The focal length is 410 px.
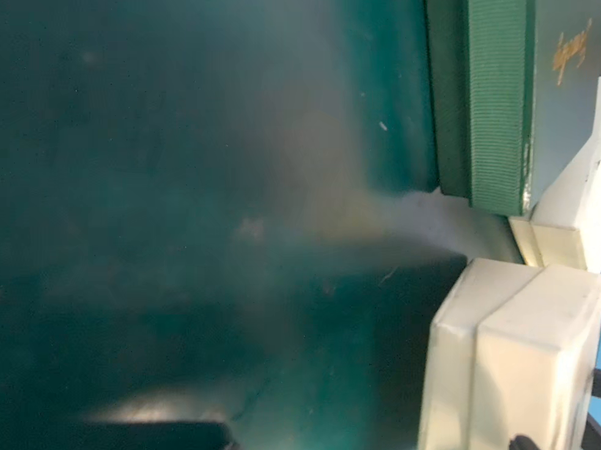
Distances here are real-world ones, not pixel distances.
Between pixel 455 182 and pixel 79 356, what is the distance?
0.362ft

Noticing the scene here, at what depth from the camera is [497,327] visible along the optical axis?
0.104m

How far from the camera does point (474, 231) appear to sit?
165 mm

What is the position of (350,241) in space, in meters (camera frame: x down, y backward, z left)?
(0.004, -0.112, -0.014)

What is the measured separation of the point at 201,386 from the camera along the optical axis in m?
0.090

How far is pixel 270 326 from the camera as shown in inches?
3.91

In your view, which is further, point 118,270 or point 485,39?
point 485,39

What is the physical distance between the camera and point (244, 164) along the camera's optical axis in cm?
8.6

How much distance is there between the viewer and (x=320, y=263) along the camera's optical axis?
107 mm

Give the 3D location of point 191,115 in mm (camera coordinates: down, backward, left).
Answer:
(-18, -77, 18)

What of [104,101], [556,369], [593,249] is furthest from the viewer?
[593,249]

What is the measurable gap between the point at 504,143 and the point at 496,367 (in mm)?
60

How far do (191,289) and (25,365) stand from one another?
0.084ft

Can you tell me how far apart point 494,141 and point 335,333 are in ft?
0.231

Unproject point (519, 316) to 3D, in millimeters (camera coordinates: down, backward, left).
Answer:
(24, -108, -62)

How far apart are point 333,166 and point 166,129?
42mm

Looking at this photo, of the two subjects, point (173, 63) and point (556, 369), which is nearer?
point (173, 63)

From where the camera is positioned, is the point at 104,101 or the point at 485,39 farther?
the point at 485,39

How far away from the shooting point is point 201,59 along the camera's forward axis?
7.6 centimetres

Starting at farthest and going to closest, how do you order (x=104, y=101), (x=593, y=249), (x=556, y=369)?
(x=593, y=249) → (x=556, y=369) → (x=104, y=101)

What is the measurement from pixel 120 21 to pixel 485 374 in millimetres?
108

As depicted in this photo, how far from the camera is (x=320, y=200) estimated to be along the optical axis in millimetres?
102

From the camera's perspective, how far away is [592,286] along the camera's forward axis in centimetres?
11.7
